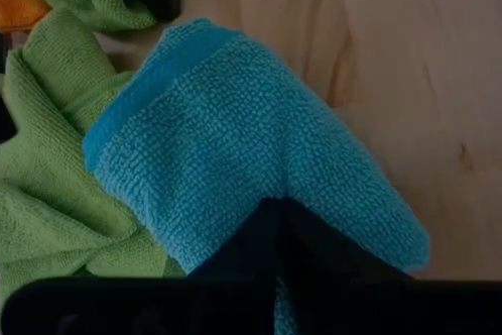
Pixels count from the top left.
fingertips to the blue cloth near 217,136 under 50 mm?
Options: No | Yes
Yes
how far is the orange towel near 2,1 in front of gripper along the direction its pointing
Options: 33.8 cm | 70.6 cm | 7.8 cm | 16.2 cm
16.2 cm
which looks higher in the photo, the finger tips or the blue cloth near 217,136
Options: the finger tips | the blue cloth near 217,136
the blue cloth near 217,136
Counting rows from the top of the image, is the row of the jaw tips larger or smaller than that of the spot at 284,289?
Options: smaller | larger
smaller
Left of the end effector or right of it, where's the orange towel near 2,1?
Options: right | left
left
